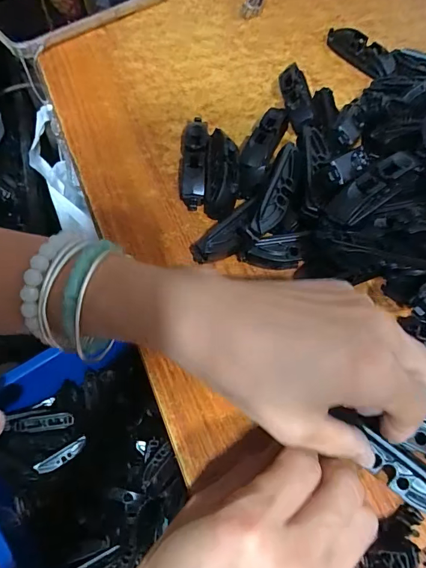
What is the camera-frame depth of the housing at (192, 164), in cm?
29.4
